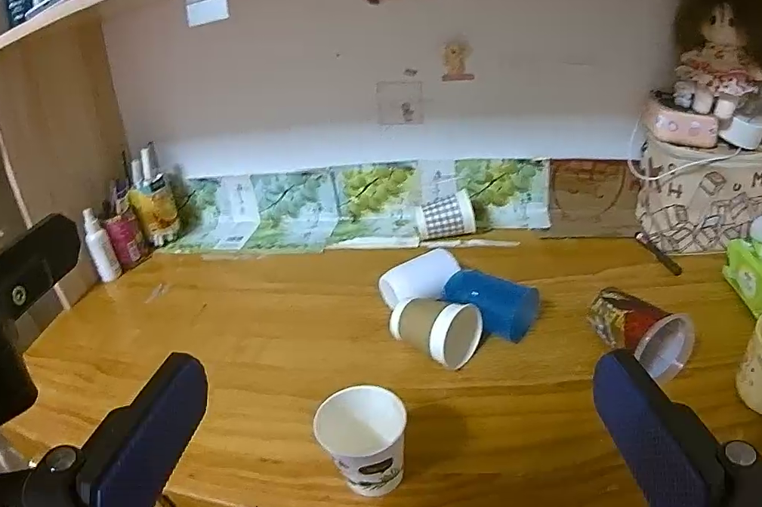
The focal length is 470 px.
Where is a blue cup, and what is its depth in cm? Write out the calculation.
Position in the image: (494, 301)
Edges: (442, 289), (536, 319)
Size in the image = √((536 − 442)² + (319 − 289)²) = 99 px
True size ≈ 11.7 cm
Distance = focal length × true size / size in the image = 470 × 11.7 / 99 = 55.5 cm
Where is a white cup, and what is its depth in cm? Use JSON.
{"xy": [416, 275], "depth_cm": 57.0}
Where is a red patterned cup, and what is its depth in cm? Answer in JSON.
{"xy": [641, 322], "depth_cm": 41.4}
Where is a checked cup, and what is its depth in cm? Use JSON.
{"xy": [446, 214], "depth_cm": 70.9}
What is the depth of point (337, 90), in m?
0.72
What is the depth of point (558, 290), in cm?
59.2
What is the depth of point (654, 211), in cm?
64.4
